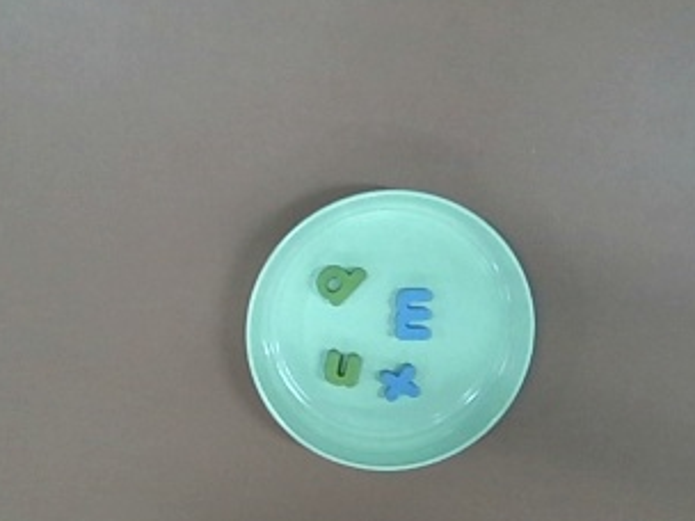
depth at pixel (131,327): 62.3cm
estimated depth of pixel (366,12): 60.0cm
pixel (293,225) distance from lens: 62.2cm
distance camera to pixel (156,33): 58.9cm
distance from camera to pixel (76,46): 58.6cm
